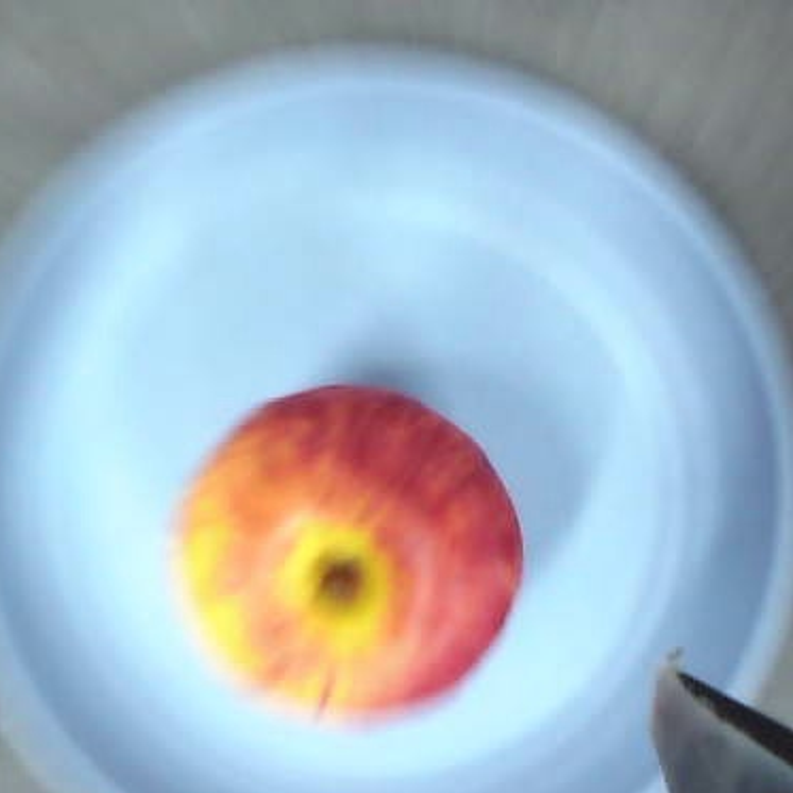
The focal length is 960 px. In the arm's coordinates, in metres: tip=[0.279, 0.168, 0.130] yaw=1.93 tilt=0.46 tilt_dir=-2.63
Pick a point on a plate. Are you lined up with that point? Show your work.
Plate: pixel (426, 224)
Where the gripper would land: (353, 663)
Gap right in the picture ≈ 0.015 m
Gap up in the picture ≈ 0.108 m
Picture right, in the arm's axes = (cos(yaw), sin(yaw)) = (cos(1.93), sin(1.93)) = (-0.352, 0.936)
Picture up, in the arm's axes = (-sin(yaw), cos(yaw)) = (-0.936, -0.352)
Move = gap right × picture right + gap up × picture up = 0.015 × (-0.352, 0.936) + 0.108 × (-0.936, -0.352) = (-0.106, -0.024) m
Goal = tip + move = (0.279, 0.168) + (-0.106, -0.024) = (0.173, 0.144) m
Distance to move = √((-0.106)² + (-0.024)²) = 0.109 m
Lined up (within 0.02 m)? 0.109 ≥ 0.02, so no
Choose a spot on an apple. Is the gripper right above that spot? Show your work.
Apple: pixel (349, 536)
Where the gripper would land: (353, 663)
Gap right in the picture ≈ -0.001 m
Gap up in the picture ≈ 0.024 m
Picture right, in the arm's axes = (cos(yaw), sin(yaw)) = (cos(1.93), sin(1.93)) = (-0.352, 0.936)
Picture up, in the arm's axes = (-sin(yaw), cos(yaw)) = (-0.936, -0.352)
Move = gap right × picture right + gap up × picture up = -0.001 × (-0.352, 0.936) + 0.024 × (-0.936, -0.352) = (-0.022, -0.009) m
Goal = tip + move = (0.279, 0.168) + (-0.022, -0.009) = (0.257, 0.159) m
Distance to move = √((-0.022)² + (-0.009)²) = 0.024 m
Lined up (within 0.02 m)? 0.024 ≥ 0.02, so no
